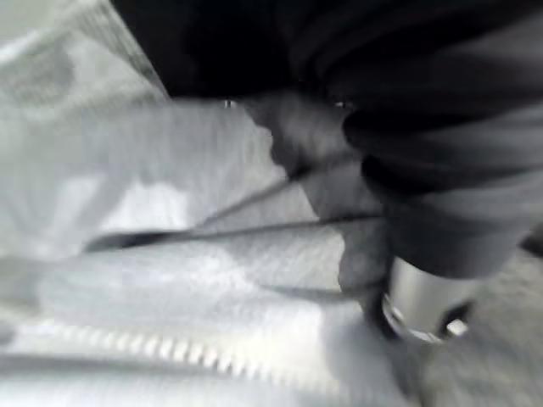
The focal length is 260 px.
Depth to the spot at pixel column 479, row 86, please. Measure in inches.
3.8 inches
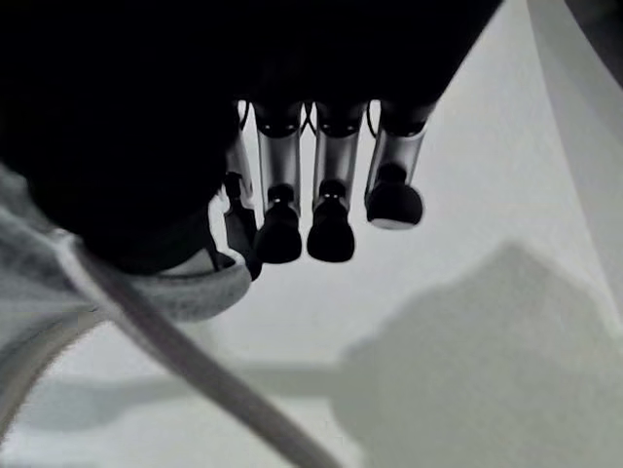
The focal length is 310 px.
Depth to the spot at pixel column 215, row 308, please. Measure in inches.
4.1 inches
